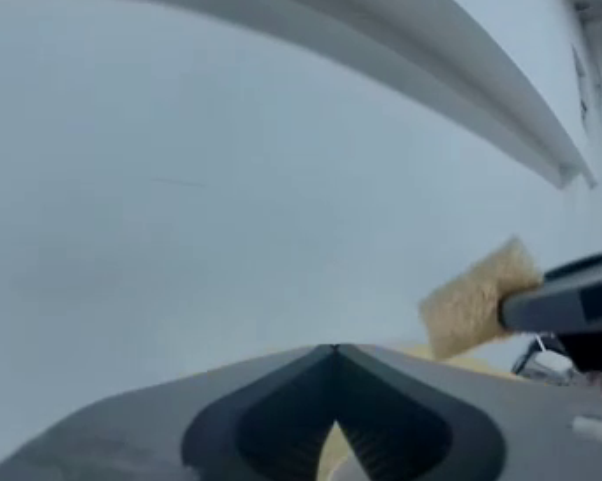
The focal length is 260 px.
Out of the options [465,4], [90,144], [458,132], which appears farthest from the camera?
[458,132]

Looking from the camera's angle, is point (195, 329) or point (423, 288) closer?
point (195, 329)

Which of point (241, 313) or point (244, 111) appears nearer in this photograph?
point (244, 111)

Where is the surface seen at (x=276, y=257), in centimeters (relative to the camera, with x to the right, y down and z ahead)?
(-4.1, 2.8, 44.3)

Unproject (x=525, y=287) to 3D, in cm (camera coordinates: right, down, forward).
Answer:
(13.6, 3.2, 13.1)

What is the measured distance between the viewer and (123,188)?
32.9cm

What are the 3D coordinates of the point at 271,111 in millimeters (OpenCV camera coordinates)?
(-51, -207, 395)

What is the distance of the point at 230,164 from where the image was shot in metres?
0.386

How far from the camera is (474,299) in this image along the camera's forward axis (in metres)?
0.149

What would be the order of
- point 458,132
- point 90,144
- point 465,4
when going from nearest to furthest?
point 90,144 < point 465,4 < point 458,132

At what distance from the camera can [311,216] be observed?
0.458 m

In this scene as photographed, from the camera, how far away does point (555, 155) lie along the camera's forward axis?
990mm

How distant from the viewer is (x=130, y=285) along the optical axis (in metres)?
0.354

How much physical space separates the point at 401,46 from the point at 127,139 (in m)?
0.582

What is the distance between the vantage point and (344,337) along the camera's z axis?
535 millimetres

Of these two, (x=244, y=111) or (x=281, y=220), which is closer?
(x=244, y=111)

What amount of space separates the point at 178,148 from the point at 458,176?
664 mm

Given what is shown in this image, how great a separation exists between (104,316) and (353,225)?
0.441 m

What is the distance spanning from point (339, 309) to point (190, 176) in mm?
362

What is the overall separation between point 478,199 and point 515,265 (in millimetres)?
690

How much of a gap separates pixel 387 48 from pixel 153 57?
461 mm

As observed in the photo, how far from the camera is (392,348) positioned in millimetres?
598

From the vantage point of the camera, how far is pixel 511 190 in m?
0.792
